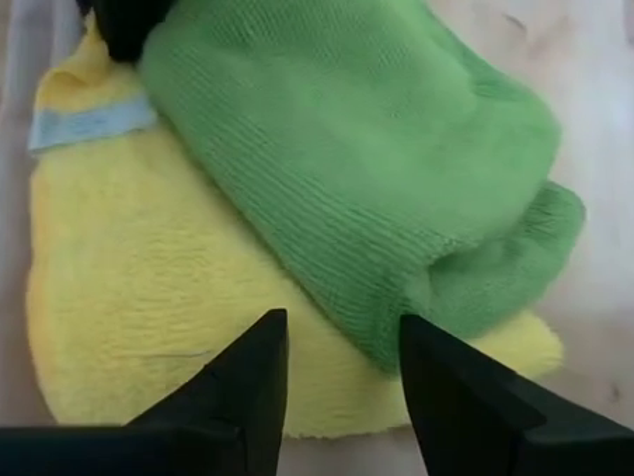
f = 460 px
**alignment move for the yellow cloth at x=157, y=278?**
The move is 4.9cm to the left and 0.7cm up.

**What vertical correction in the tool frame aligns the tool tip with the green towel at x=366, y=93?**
Just 5.3cm up.

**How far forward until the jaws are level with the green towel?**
I'd say 5.2cm.

